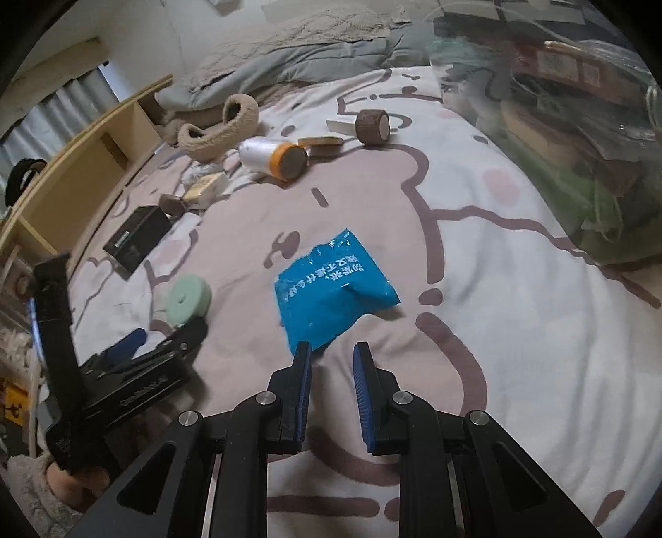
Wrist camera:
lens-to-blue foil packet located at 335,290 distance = 13.5 cm
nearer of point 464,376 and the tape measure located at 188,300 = point 464,376
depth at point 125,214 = 42.6 cm
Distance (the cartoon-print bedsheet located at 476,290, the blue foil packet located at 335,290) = 7.9 cm
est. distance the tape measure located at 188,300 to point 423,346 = 17.9 cm
